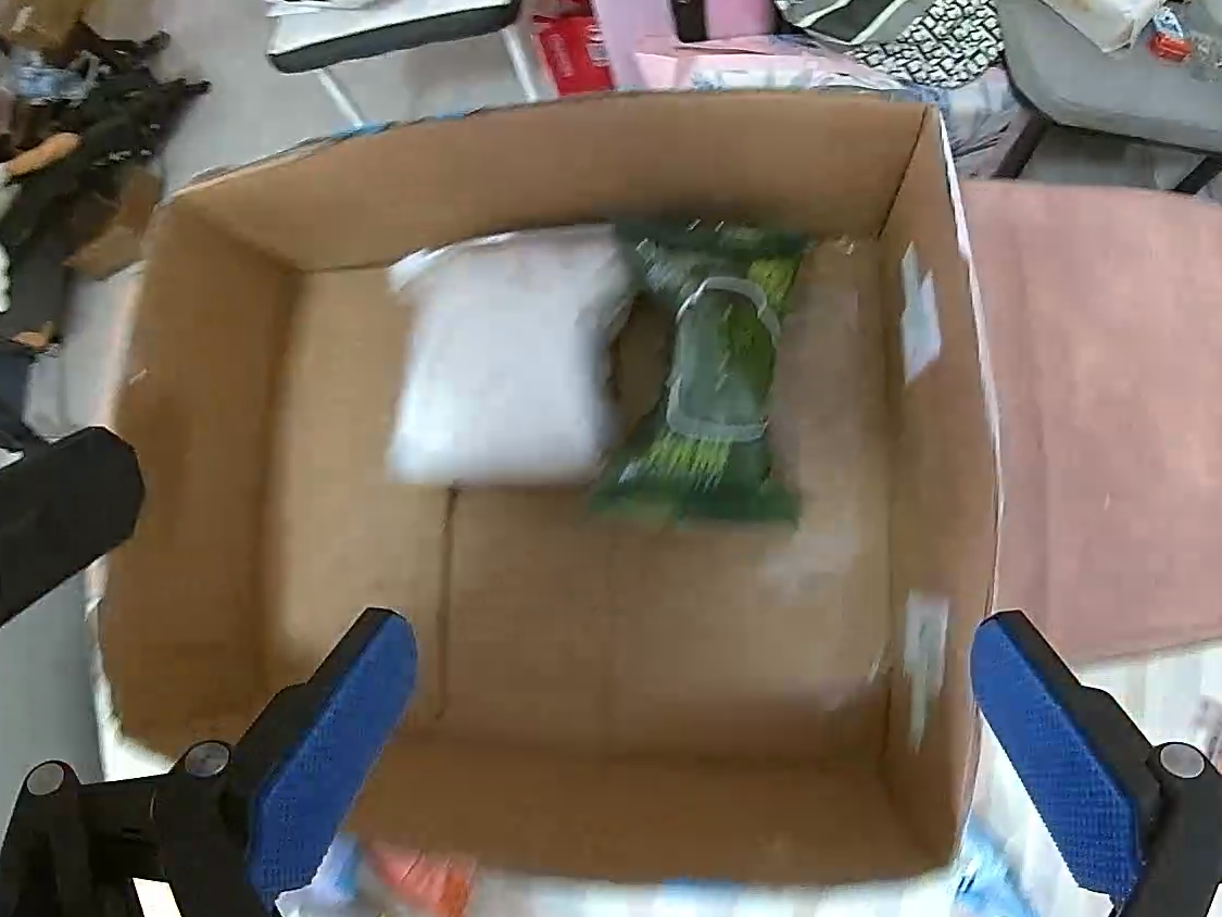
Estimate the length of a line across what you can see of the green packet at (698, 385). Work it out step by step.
Actual size ~ 11.5 cm
Opposite edges: (694, 518), (705, 223)
Size in pixels = sqrt((705 - 694)**2 + (518 - 223)**2) = 295 px
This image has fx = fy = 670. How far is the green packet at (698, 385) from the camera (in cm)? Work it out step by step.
Distance from the camera = focal length * actual size / size in pixels = 670 * 11.5 / 295 = 26.1 cm
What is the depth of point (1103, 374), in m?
0.281
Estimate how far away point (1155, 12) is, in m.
0.550
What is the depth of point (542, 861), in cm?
16.9
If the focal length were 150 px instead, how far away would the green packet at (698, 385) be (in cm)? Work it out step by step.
Distance from the camera = focal length * actual size / size in pixels = 150 * 11.5 / 295 = 5.8 cm
